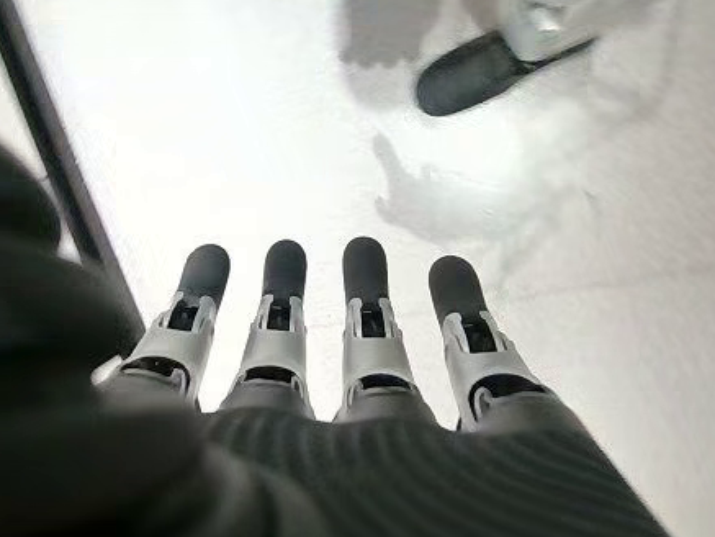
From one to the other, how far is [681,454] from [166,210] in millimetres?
690

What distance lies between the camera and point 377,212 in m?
0.58

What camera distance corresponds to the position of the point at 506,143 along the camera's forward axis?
0.54 m

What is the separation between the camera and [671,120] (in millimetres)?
521

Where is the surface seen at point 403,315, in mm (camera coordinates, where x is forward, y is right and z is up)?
(612, 54, -57)

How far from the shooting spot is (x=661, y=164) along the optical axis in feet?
1.76

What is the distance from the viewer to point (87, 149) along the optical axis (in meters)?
0.58

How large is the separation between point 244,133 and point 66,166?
0.24 m

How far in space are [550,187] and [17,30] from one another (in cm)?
64.6

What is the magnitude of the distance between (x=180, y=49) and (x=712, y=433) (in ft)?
2.49

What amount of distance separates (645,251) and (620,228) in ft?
0.12

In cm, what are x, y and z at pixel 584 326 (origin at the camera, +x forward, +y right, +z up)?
(59.7, 25.3, -6.5)

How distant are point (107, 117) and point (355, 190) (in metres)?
0.33

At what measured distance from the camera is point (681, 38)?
0.50 m

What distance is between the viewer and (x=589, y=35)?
19.69 inches

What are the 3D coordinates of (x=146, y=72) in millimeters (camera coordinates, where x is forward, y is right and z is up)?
(555, -255, 238)

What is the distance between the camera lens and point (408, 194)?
570 mm

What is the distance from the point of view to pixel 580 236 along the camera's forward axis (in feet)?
1.87
